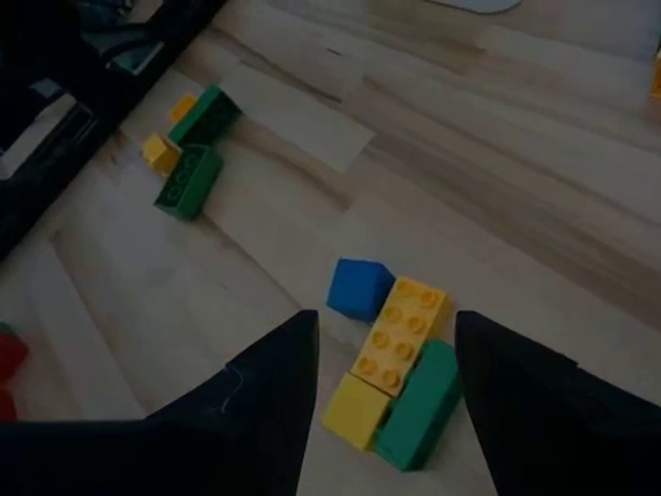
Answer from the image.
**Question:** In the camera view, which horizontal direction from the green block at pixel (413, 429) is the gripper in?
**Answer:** left

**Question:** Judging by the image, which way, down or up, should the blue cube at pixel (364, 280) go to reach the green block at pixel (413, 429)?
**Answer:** down

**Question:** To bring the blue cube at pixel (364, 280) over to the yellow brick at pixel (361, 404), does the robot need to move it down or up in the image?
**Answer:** down

